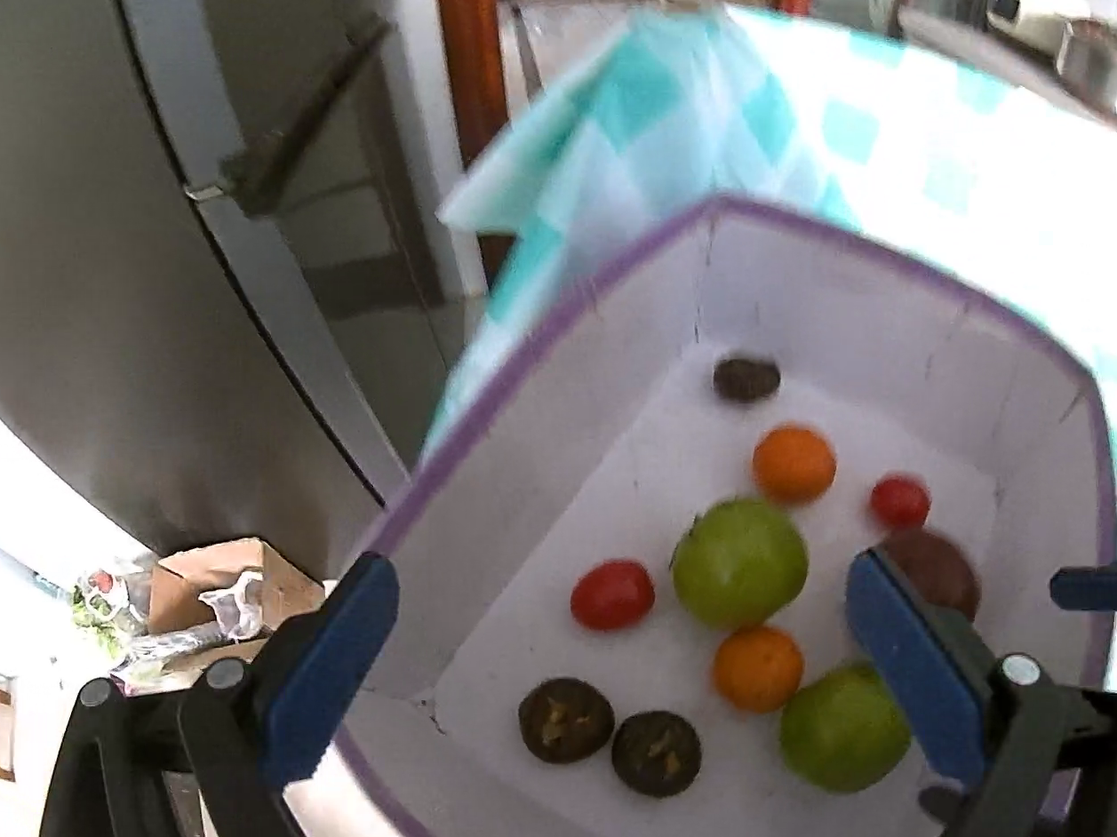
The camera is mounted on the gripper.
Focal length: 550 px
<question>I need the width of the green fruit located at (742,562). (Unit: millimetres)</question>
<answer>Roughly 59 millimeters.</answer>
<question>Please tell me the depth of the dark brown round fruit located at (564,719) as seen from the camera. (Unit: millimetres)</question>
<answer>Roughly 208 millimeters.</answer>
